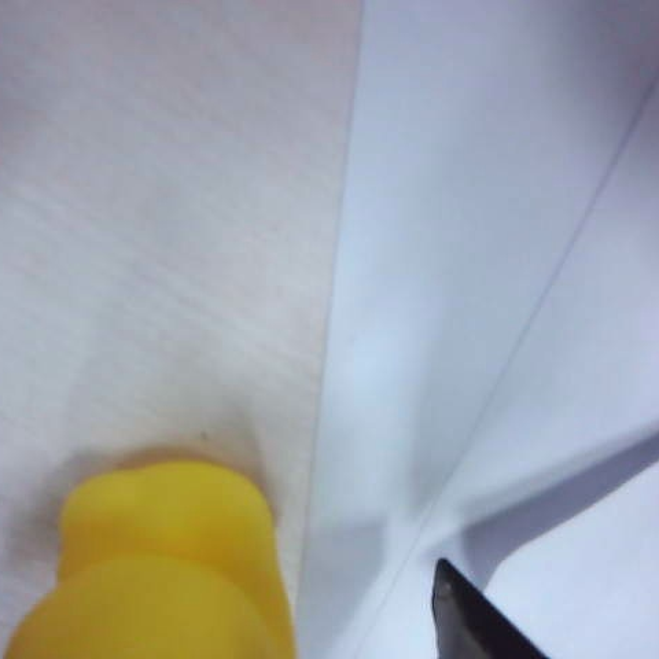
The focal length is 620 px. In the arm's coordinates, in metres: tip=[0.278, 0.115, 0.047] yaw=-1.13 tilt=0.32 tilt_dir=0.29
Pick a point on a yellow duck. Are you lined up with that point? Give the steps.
Yellow duck: at (169, 575)
Going straight down, the gripper lands at: (199, 516)
Gap right in the picture ≈ -0.002 m
Gap up in the picture ≈ 0.008 m (measured parallel to the ground, though from here the point appears below the landing spot)
Picture right, in the arm's axes = (cos(yaw), sin(yaw)) = (cos(-1.13), sin(-1.13)) = (0.427, -0.904)
Picture up, in the arm's axes = (-sin(yaw), cos(yaw)) = (0.904, 0.427)
Move = gap right * picture right + gap up * picture up = -0.002 * (0.427, -0.904) + 0.008 * (0.904, 0.427) = (0.006, 0.005) m
Target = tip + move = (0.278, 0.115) + (0.006, 0.005) = (0.284, 0.120) m
Distance to move = sqrt(0.006^2 + 0.005^2) = 0.008 m
Lined up (within 0.02 m)? 0.008 < 0.02, so yes
